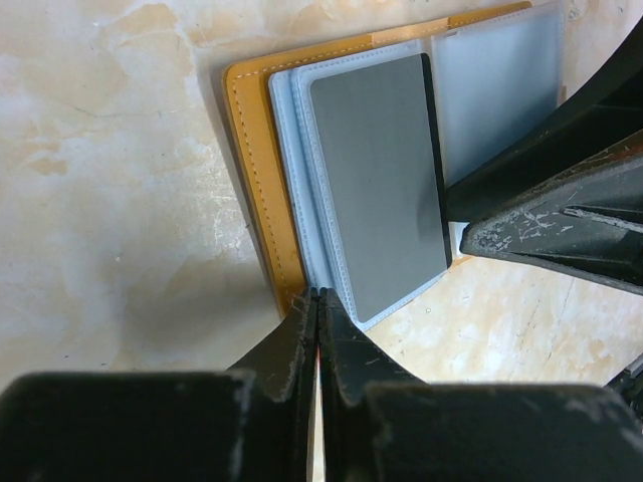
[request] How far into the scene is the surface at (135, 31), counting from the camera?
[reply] approx. 10.9 cm
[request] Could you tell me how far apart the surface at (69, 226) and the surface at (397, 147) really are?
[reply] approx. 10.6 cm
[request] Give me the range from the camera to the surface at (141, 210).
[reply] approx. 11.7 cm
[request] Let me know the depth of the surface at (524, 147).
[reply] approx. 16.8 cm
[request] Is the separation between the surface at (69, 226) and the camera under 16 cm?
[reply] yes
